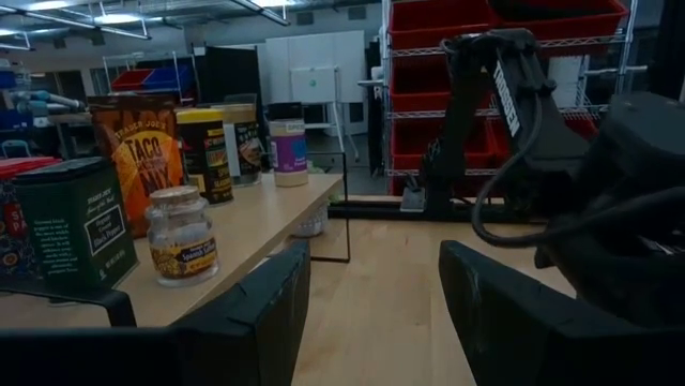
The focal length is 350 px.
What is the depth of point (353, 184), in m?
3.558
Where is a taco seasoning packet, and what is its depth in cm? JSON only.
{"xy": [134, 119], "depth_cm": 27.6}
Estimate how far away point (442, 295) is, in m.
0.455
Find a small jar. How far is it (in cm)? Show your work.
Pixel: (179, 232)
Endpoints: (171, 188), (190, 284)
Size in the image = √((190 − 171)² + (284 − 188)²) = 98 px
Actual size ≈ 6.1 cm
Depth = focal length × actual size ÷ size in the image = 350 × 6.1 ÷ 98 = 21.8 cm
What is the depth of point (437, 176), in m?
0.688
